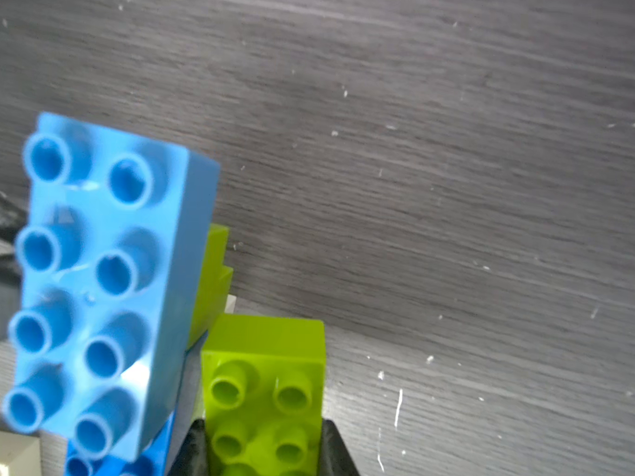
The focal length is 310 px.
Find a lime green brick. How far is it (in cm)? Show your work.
Pixel: (251, 429)
Endpoints: (206, 423), (320, 431)
Size in the image = sqrt((320 - 206)^2 + (431 - 423)^2) = 114 px
Real size ≈ 2.8 cm
Distance from the camera = focal length * real size / size in the image = 310 * 2.8 / 114 = 7.6 cm
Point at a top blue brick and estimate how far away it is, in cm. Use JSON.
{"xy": [108, 247], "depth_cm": 6.3}
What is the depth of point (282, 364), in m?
0.073
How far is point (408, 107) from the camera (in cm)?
12.0
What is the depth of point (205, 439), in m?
0.087
